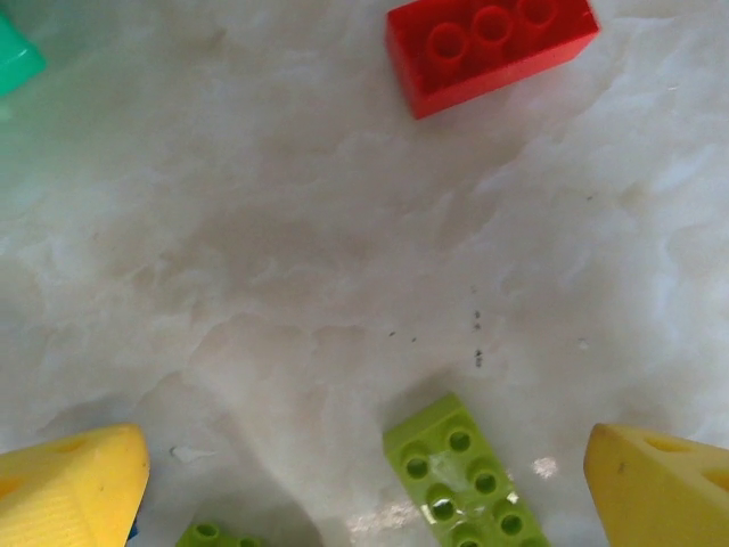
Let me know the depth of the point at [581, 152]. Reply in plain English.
The point at [581, 152] sits 168 mm from the camera.
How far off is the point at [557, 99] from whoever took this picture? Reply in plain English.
The point at [557, 99] has a depth from the camera of 168 mm.
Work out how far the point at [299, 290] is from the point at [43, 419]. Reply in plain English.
The actual distance between the point at [299, 290] and the point at [43, 419] is close to 107 mm.
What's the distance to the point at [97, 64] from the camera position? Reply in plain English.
In this image, the depth of the point at [97, 64] is roughly 166 mm.
